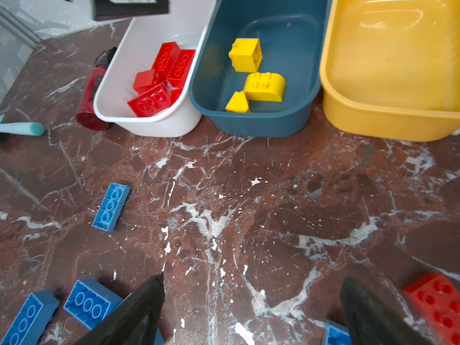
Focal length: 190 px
to point at the red lego at 450,310 how must the gripper move in left right and up down
[inches] Leave out the unit. Count right and up as positive. -> (6.4, -3.0)
how much further forward from fingertips to the red lego at 450,310
[inches] Leave out the unit. -> 1.2
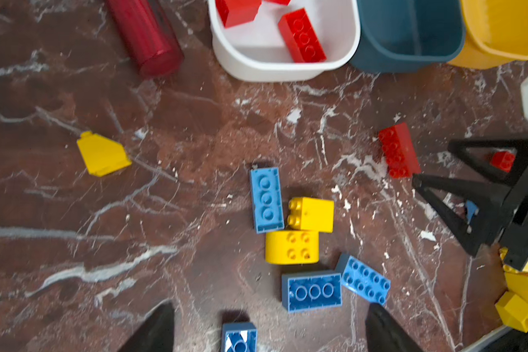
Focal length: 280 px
to point at the white tub at 287,70 how must the gripper move in left right and up down
[inches] Leave out the unit. Positive means right and up. -> (0.8, 1.5)
how much further forward from fingertips to the white tub at 287,70
[inches] Leave out the unit. -> 8.7
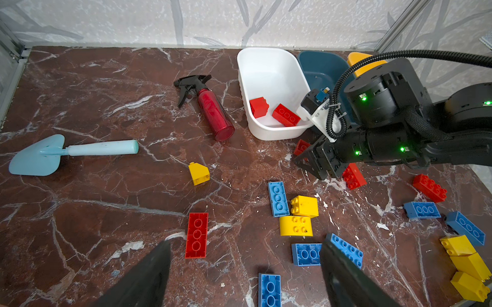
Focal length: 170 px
how much further forward from fingertips to the flat red lego at 196,236
[inches] Leave out the unit. -> 5.3
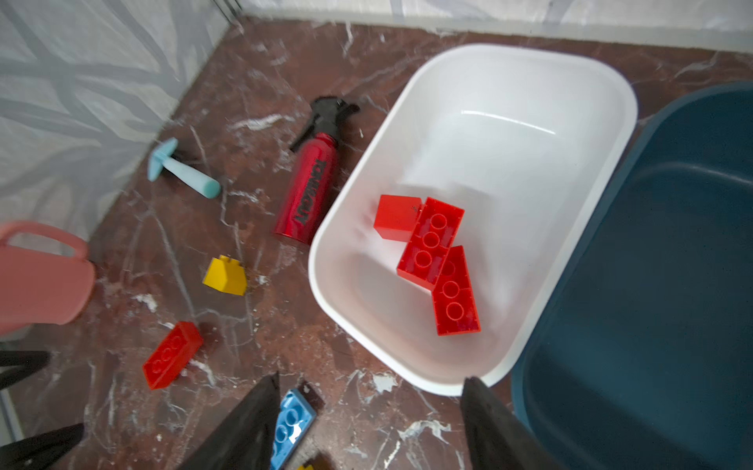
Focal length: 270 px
how much further forward from fingertips to the teal-blue container at 652,284
[inches] Leave out the unit. -> 3.6
